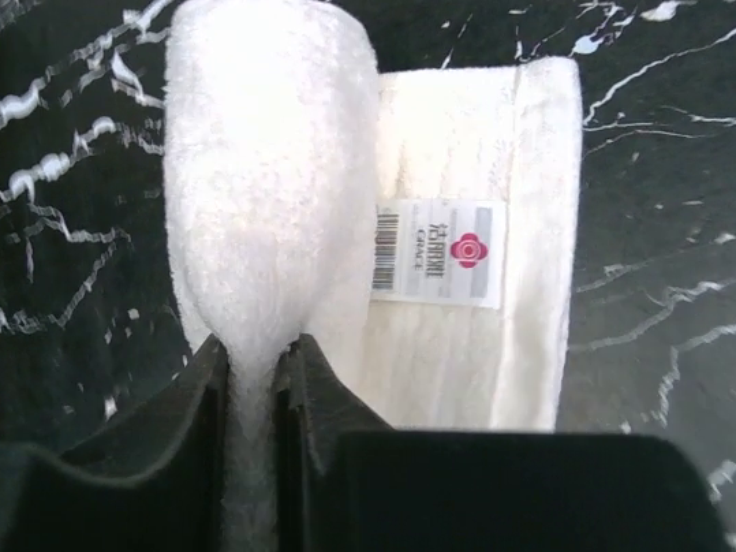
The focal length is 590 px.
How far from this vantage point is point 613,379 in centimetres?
17.5

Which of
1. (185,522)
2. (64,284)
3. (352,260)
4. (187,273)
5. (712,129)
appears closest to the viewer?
(185,522)

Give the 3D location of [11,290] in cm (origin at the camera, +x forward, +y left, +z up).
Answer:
(21.6, 14.0, -0.6)

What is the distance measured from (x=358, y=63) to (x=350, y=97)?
0.038ft

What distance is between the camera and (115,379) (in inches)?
7.98

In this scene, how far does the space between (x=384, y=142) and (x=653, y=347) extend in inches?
3.72

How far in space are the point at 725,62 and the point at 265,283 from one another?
0.482ft

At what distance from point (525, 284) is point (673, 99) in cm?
7.4

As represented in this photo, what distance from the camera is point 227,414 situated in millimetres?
114

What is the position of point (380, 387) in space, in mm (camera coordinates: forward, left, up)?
(172, -3, -32)

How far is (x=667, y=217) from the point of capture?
0.586ft

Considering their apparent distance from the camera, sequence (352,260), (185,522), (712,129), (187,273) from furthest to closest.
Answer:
(712,129) > (352,260) > (187,273) > (185,522)

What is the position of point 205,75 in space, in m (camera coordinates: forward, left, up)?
(0.144, 0.041, 0.050)

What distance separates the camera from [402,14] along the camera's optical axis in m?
0.201

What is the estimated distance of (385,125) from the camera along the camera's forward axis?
176 millimetres

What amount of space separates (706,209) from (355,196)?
0.099 meters

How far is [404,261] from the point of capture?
0.170 meters

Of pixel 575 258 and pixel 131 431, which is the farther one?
pixel 575 258

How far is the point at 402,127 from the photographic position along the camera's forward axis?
175mm

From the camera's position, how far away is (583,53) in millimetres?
189

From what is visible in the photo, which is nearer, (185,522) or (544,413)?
(185,522)

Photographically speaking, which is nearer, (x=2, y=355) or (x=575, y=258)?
(x=575, y=258)

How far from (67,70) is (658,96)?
0.210 metres
